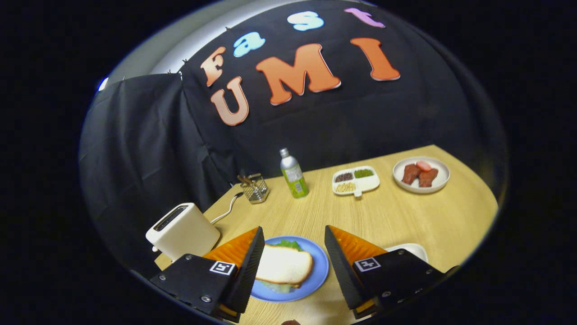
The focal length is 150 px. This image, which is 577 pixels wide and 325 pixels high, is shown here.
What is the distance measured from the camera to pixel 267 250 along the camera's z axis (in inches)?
10.89

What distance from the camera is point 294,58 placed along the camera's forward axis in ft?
1.74

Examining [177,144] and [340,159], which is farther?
[177,144]

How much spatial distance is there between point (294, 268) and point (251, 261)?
19.6cm

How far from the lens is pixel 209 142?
103.5 centimetres

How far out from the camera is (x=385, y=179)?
43.0 cm

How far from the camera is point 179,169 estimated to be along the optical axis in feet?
2.81

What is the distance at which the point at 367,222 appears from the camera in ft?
1.00

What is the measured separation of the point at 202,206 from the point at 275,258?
98.3 cm

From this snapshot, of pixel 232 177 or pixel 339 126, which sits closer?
pixel 339 126

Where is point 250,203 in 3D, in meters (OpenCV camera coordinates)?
(-0.181, 0.171, 0.599)

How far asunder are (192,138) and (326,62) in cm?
109.2

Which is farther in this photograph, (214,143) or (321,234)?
(214,143)

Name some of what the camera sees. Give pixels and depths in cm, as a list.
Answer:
- leafy greens (288, 244): 29.2 cm
- desk (396, 216): 27.6 cm
- bread slice (284, 264): 23.2 cm
- blue plate (321, 266): 22.1 cm

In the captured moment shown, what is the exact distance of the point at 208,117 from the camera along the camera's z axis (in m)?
0.92

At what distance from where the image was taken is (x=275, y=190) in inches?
25.51

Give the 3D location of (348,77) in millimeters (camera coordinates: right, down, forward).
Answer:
(251, -465, 508)

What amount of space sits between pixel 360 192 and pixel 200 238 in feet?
1.64
